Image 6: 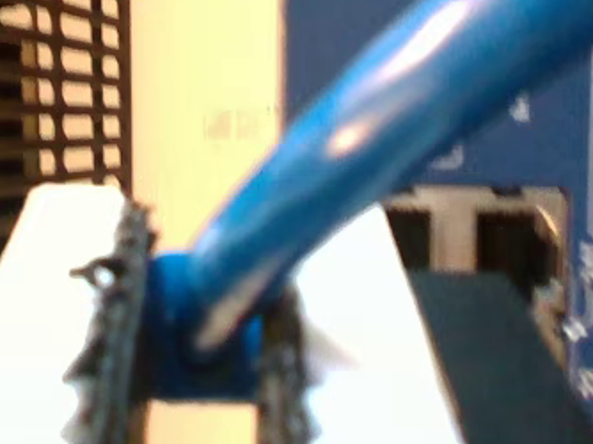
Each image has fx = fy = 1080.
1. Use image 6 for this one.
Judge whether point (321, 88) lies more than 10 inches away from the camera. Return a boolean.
false
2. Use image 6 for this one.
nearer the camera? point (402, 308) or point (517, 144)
Should be point (402, 308).
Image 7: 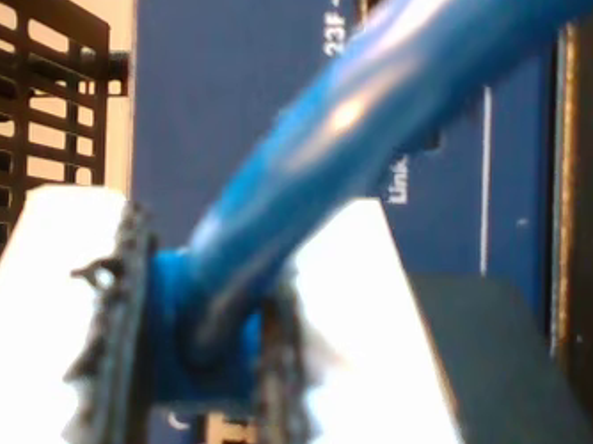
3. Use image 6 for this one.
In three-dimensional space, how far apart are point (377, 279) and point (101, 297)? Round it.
Looks like 1 inch.
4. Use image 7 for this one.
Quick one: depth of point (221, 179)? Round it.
Its depth is about 5 inches.
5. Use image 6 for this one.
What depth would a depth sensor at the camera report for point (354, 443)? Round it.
3 inches.
